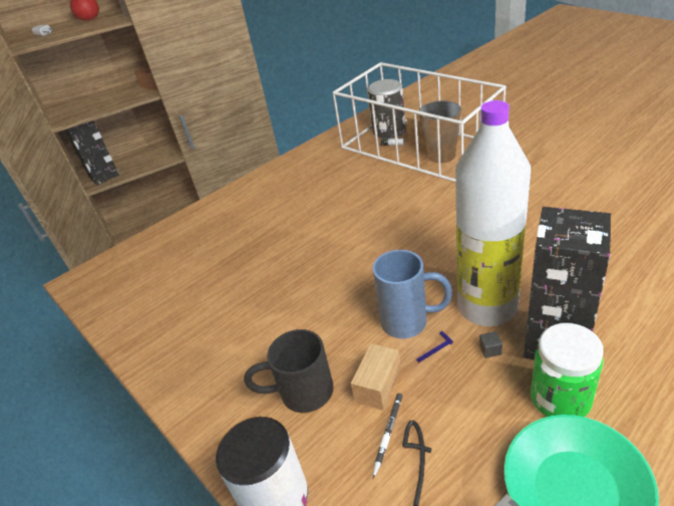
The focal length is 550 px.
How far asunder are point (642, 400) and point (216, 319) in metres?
0.598

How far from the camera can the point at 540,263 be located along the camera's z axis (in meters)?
0.598

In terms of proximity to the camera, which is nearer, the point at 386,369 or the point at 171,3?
the point at 386,369

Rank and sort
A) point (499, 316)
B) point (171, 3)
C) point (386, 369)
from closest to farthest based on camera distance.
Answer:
point (386, 369) → point (499, 316) → point (171, 3)

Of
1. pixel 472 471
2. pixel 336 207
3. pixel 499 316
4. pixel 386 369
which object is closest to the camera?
pixel 472 471

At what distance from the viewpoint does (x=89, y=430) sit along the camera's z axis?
1.502m

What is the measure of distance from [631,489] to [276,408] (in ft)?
1.376

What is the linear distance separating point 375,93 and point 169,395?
2.357 feet

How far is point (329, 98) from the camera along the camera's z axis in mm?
2884

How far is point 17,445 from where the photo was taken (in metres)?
1.503

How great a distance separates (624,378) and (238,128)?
4.475ft

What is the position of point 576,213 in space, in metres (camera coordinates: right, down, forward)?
(0.276, -0.046, 0.615)

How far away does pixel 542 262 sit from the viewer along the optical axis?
596 millimetres

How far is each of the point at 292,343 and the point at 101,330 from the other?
13.58 inches

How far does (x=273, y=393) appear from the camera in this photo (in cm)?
73.1

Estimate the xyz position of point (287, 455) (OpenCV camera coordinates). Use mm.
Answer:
(-48, 198, 541)

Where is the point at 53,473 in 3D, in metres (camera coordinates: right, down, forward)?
(-0.703, 0.548, 1.419)

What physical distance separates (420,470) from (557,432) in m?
0.161

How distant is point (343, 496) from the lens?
60.8 centimetres

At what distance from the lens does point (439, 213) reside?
974 mm

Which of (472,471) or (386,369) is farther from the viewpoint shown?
(386,369)

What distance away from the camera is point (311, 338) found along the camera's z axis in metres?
0.702
